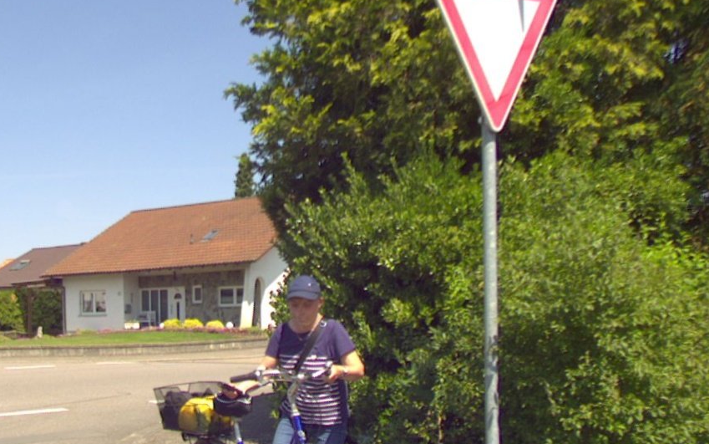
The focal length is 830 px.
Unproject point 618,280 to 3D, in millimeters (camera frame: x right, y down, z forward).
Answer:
(1140, 265, 4069)

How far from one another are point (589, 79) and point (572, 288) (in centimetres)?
325

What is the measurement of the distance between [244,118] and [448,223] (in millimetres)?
3386

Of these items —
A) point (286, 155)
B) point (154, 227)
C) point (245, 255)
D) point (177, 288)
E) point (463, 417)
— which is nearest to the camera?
point (463, 417)

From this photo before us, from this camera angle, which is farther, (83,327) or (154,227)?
(154,227)

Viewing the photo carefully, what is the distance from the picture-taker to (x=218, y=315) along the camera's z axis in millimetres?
40901

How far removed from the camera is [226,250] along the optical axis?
40.3 meters

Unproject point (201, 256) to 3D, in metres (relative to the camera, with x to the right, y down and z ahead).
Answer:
(-7.51, 1.58, 40.70)

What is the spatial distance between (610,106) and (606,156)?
79 cm

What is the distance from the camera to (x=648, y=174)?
23.6ft

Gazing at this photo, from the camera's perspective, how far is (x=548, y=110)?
6.96 meters

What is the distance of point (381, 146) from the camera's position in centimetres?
717

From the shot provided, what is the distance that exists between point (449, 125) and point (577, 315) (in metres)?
2.93

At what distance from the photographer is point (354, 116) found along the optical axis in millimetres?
7482

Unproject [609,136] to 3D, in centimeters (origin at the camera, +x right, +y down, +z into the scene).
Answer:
(198, -64, 743)

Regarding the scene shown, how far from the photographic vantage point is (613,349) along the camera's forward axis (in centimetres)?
406

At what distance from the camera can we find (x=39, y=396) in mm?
13364

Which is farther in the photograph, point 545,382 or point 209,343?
point 209,343

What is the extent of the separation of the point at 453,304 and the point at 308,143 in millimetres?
2398

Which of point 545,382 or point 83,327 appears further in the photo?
point 83,327

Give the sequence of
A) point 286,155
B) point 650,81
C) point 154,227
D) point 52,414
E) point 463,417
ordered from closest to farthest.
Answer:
point 463,417
point 286,155
point 650,81
point 52,414
point 154,227

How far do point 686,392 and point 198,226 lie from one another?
42.6m

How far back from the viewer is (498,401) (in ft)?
15.6
